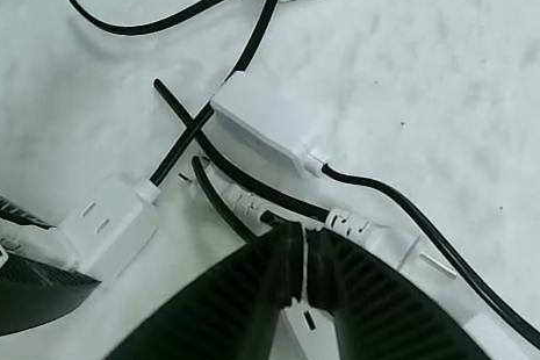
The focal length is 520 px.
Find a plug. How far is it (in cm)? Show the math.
Location: (110, 227)
Edge pixels: (87, 199), (138, 250)
Span in pixels = √((138 − 87)² + (250 − 199)²) = 72 px
Real span ≈ 3.1 cm
Depth = focal length × real span ÷ span in pixels = 520 × 3.1 ÷ 72 = 22.4 cm
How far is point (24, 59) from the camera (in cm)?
29.8
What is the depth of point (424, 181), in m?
0.21
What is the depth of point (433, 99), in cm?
22.9
